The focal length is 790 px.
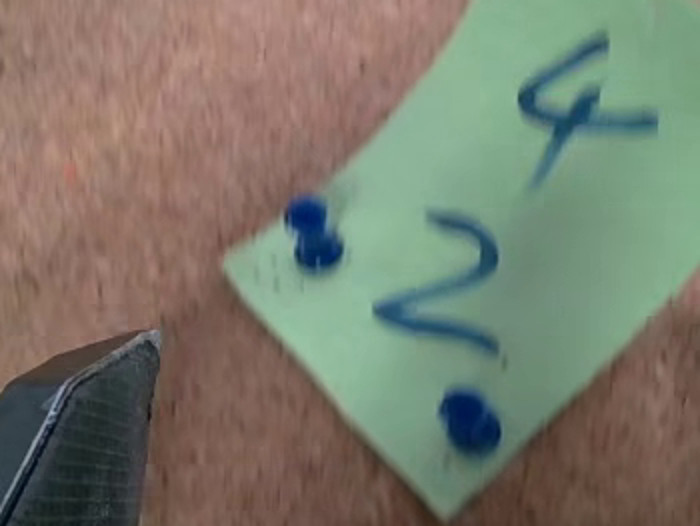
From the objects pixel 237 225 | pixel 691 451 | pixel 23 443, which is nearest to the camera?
pixel 23 443

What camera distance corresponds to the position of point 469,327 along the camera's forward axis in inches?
4.82

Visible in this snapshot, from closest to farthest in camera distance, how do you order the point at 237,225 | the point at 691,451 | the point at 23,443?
the point at 23,443, the point at 691,451, the point at 237,225

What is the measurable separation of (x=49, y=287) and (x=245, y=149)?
4.1 cm

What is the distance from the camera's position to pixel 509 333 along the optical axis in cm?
12.2

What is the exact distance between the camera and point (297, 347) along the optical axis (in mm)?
122

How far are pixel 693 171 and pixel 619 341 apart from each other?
1.37 inches

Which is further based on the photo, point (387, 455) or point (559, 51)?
point (559, 51)

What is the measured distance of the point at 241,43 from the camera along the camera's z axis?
0.152 meters

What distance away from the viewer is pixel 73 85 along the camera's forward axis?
0.148 meters

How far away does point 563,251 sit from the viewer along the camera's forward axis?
0.128 meters

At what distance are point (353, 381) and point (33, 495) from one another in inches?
2.37

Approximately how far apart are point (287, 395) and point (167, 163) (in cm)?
4.8

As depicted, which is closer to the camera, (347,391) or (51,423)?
(51,423)

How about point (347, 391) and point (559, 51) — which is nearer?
point (347, 391)

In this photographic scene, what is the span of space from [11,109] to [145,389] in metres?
0.076

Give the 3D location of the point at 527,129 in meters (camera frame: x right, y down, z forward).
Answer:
(0.031, -0.023, 0.140)

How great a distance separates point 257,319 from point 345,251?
1.8 cm

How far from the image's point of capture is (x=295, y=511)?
0.111 metres

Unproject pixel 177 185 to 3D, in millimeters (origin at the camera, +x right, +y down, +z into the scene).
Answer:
(-30, -13, 137)

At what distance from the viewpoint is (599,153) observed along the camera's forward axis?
0.137 metres

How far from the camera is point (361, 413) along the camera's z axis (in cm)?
11.7

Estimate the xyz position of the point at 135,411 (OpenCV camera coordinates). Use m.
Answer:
(-0.025, 0.018, 0.092)
